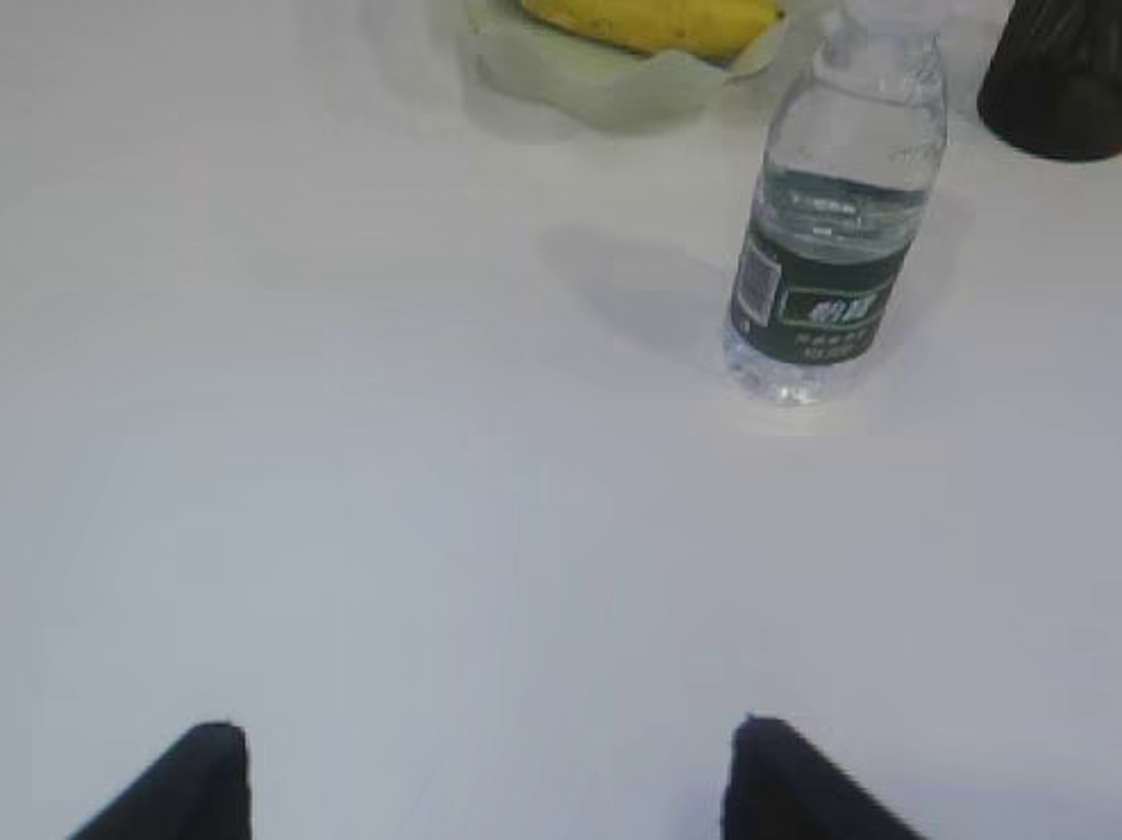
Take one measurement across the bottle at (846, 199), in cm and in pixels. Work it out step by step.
True size ≈ 5.5 cm
Edge pixels: (760, 178), (921, 218)
Size in the image = sqrt((921 - 760)^2 + (218 - 178)^2) = 166 px
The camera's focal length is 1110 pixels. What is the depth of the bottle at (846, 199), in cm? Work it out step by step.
Distance from the camera = focal length * true size / size in the image = 1110 * 5.5 / 166 = 36.8 cm
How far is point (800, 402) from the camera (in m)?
0.45
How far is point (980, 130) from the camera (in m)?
0.55
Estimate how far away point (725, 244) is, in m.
0.51
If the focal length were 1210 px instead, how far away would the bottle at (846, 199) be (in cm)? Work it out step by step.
Distance from the camera = focal length * true size / size in the image = 1210 * 5.5 / 166 = 40.1 cm
